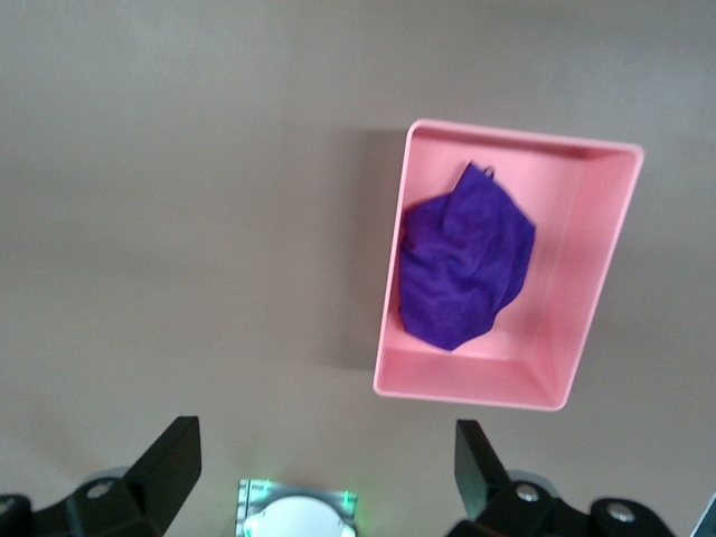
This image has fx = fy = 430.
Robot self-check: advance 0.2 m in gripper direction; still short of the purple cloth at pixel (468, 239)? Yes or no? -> Yes.
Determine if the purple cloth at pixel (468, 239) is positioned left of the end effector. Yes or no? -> No.
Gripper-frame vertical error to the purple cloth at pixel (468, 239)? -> Up by 0.053 m.
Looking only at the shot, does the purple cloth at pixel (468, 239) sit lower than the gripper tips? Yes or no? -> No.
